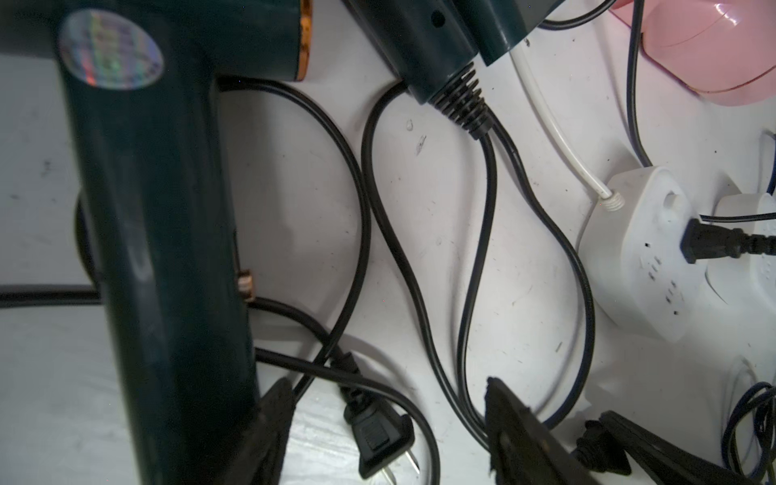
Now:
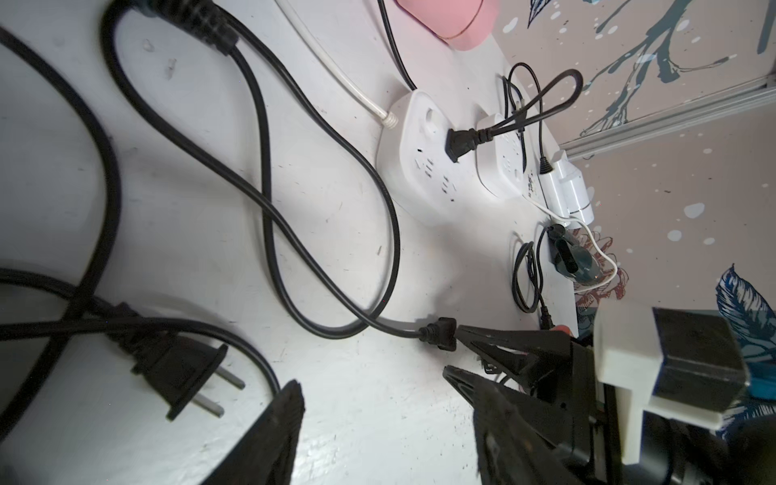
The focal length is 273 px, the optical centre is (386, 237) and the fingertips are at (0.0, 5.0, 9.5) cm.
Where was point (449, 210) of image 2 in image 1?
[668, 326]
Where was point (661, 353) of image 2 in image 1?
out of view
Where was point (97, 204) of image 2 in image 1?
[351, 262]
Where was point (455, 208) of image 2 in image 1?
[676, 323]
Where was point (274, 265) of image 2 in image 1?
[464, 342]
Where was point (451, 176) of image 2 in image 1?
[680, 281]
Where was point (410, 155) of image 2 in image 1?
[635, 250]
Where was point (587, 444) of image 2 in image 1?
out of view
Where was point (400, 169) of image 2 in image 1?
[616, 266]
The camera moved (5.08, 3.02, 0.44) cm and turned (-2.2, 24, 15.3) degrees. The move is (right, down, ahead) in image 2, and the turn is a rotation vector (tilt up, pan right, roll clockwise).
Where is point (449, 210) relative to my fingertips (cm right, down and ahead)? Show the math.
In image 1: (668, 326)
Lens distortion: small
With the camera's turn undone = (668, 326) rotated by (2.2, -24, -15.3) degrees = (503, 249)
Disparity in x = 503 - 449 = 54 px
Pixels from centre = 503 - 386 = 117 px
Depth = (focal length * move right - pixels from centre * move ahead) / disparity = (273 * 5.08 - 117 * 0.44) / 54 = (1386.84 - 51.48) / 54 = 1335.36 / 54 = 24.7 cm
Right of the camera ≈ 5.7 cm
Down from the camera ≈ -2.3 cm
Offset = (right, down, depth) - fingertips = (5.7, -2.3, 24.7) - (0.0, 5.0, 9.5) = (5.7, -7.3, 15.2) cm
Would closing now pinch that exact spot? no
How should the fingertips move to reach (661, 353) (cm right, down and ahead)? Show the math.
In image 1: out of view, so can't triangulate
Depth by eye ≈ 11.4 cm
Right of the camera ≈ 11.5 cm
Down from the camera ≈ 4.6 cm
Offset = (right, down, depth) - fingertips = (11.5, 4.6, 11.4) - (0.0, 5.0, 9.5) = (11.5, -0.4, 1.9) cm
Would closing now pinch that exact spot? no
